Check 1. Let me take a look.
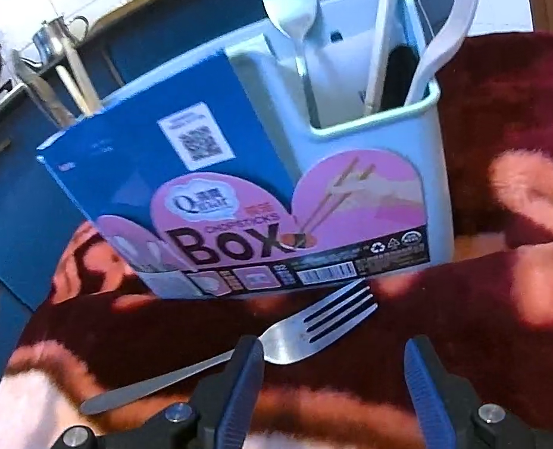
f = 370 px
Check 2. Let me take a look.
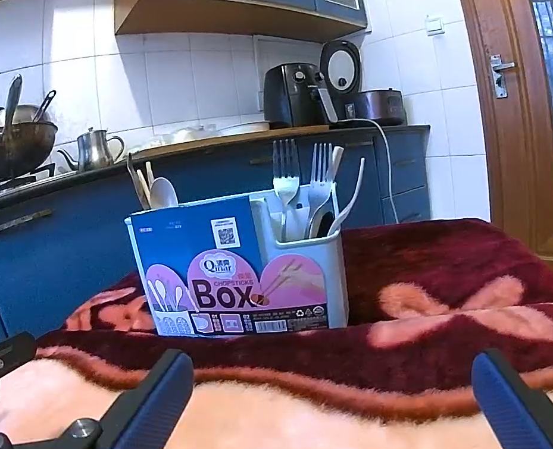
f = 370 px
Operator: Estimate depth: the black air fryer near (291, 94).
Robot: 49.8 inches
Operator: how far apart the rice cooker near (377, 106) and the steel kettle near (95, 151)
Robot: 42.1 inches
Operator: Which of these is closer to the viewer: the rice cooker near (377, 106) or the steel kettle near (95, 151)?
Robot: The steel kettle
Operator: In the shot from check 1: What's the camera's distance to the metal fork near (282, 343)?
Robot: 6.1 inches
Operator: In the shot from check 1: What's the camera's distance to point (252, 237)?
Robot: 6.0 inches
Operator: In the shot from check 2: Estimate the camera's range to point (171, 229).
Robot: 11.5 inches
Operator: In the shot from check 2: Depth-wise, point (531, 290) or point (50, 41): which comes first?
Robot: Point (531, 290)
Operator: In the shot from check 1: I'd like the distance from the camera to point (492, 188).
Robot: 7.0 inches
